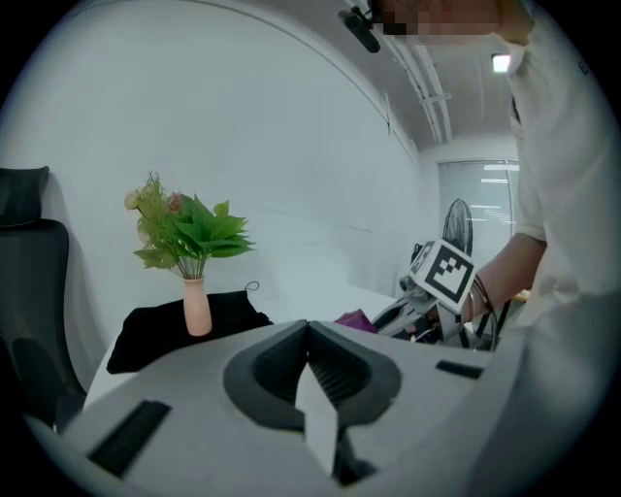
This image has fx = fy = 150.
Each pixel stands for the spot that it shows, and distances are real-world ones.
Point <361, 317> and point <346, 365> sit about 14.0 cm from each other.
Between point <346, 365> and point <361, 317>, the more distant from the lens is point <361, 317>.
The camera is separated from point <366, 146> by 80.7 cm.
